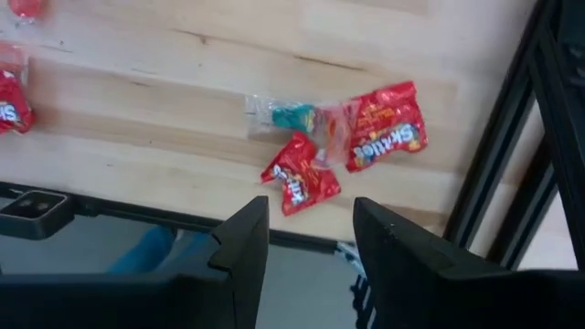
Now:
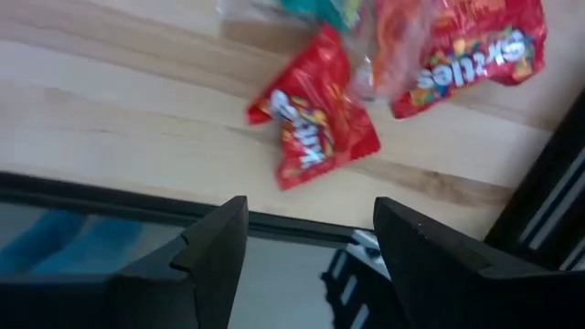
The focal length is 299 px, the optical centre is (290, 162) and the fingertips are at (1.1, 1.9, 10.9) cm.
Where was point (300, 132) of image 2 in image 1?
[291, 185]
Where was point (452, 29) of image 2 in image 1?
[367, 126]
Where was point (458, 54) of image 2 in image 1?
[373, 139]
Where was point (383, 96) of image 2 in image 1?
[336, 163]
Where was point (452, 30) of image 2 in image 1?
[368, 127]
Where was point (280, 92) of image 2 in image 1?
[277, 166]
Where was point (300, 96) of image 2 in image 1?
[287, 167]
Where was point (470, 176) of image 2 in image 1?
[411, 206]
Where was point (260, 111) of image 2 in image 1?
[269, 175]
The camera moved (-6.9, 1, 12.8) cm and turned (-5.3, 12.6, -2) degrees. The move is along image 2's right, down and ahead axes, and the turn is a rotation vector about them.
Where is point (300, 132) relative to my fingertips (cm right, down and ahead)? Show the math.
Same point in image 1: (291, 185)
Lens distortion: small
Without the rotation = (291, 185) rotated by (5.3, -12.6, 2) degrees = (224, 156)
Shift in x = 224 - 300 = -76 px
Pixels from centre = 224 - 290 = -66 px
Depth = (focal length × move right - pixels from centre × move ahead) / shift = (299 × (-6.9) - (-66) × 12.8) / (-76) = (-2063.1 - (-844.8)) / (-76) = -1218.3 / (-76) = 16.0 cm
Right of the camera = (x - centre x) × depth / focal length = (300 - 290) × 16.0 / 299 = 0.5 cm
Down from the camera = (y - centre y) × depth / focal length = (132 - 162) × 16.0 / 299 = -1.6 cm
Offset = (right, down, depth) - fingertips = (0.5, -1.6, 16.0) - (1.1, 1.9, 10.9) = (-0.6, -3.5, 5.1) cm
Between the fingers? no
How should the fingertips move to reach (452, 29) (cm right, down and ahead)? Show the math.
Same point in image 1: (367, 126)
Lens distortion: small
Without the rotation = (367, 126) rotated by (5.3, -12.6, 2) degrees = (302, 101)
Shift in x = 302 - 452 = -150 px
Pixels from centre = 302 - 290 = 12 px
Depth = (focal length × move right - pixels from centre × move ahead) / shift = (299 × (-6.9) - 12 × 12.8) / (-150) = (-2063.1 - 153.6) / (-150) = -2216.7 / (-150) = 14.8 cm
Right of the camera = (x - centre x) × depth / focal length = (452 - 290) × 14.8 / 299 = 8.0 cm
Down from the camera = (y - centre y) × depth / focal length = (29 - 162) × 14.8 / 299 = -6.6 cm
Offset = (right, down, depth) - fingertips = (8.0, -6.6, 14.8) - (1.1, 1.9, 10.9) = (6.9, -8.5, 3.9) cm
Between the fingers? no
